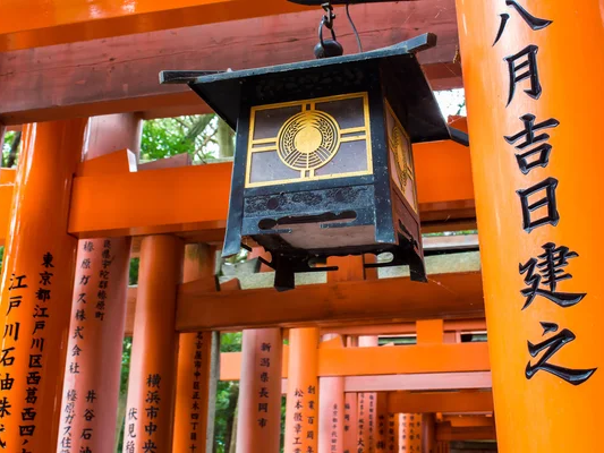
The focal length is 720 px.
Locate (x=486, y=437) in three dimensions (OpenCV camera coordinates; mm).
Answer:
(5416, 6198, 21242)

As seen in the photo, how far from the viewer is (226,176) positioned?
4571 millimetres

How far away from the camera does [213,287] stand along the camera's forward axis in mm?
6428

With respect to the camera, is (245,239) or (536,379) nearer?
(536,379)

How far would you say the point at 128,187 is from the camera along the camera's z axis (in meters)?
4.72

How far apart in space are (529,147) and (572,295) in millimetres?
390

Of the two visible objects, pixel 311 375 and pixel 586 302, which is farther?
pixel 311 375

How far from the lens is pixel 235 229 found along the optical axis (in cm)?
233

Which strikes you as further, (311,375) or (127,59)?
(311,375)

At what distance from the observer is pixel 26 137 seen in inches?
197

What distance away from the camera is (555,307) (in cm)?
169

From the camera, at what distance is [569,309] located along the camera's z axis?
1669 millimetres

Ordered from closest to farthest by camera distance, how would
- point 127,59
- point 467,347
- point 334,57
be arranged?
point 334,57
point 127,59
point 467,347

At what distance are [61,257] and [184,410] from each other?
9.83 feet

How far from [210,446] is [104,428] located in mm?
4896

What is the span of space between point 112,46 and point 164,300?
8.75 ft

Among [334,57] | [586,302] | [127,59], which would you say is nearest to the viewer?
[586,302]

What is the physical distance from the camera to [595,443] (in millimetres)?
1583

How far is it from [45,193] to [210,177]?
43.5 inches

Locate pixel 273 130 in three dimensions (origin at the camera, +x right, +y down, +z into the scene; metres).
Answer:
(-0.10, -0.32, 2.43)

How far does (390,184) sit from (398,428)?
56.7 ft

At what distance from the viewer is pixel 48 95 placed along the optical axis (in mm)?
4345

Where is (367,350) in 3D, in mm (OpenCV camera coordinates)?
(902, 1703, 9929)
